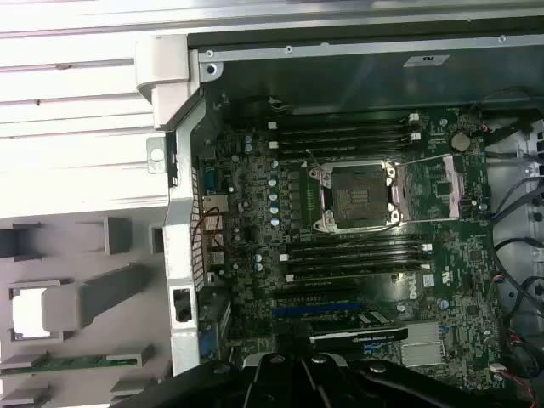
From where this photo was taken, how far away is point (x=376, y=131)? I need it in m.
0.362
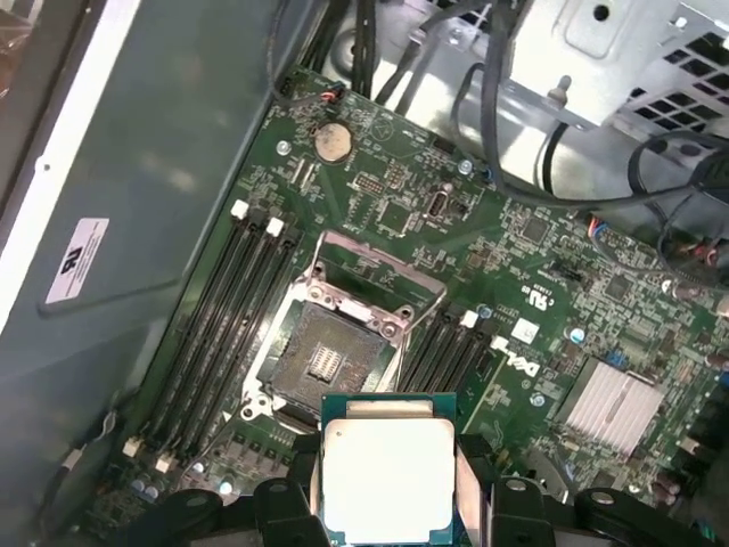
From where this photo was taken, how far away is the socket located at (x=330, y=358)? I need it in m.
0.260
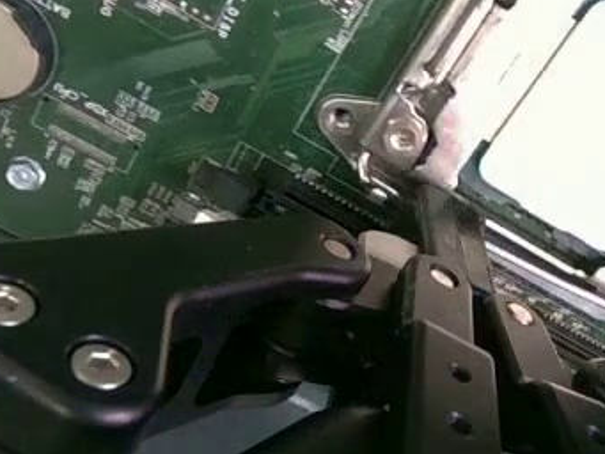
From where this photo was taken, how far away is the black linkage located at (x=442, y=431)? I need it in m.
0.077
